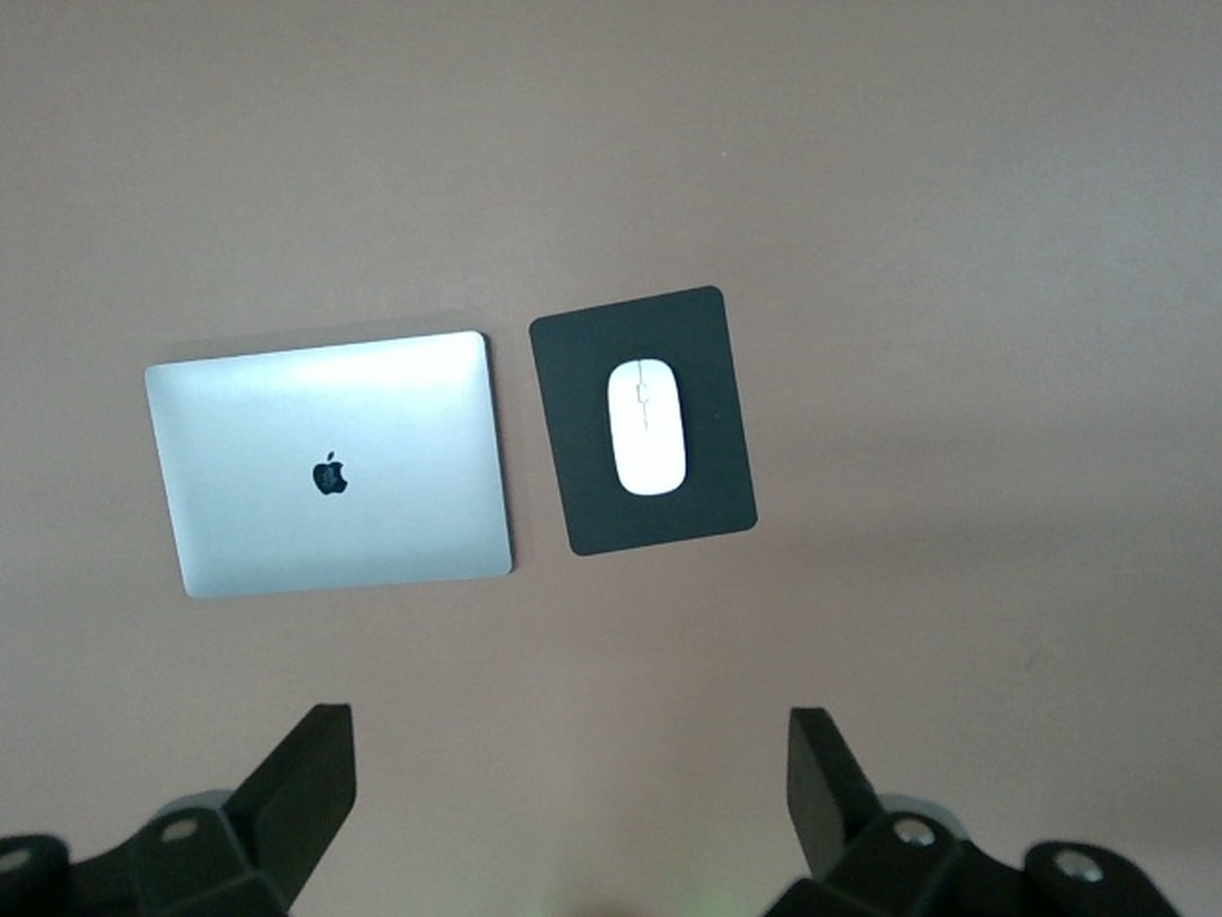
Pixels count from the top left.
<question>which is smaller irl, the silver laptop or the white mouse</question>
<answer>The white mouse</answer>
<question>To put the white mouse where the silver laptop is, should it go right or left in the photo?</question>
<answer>Left</answer>
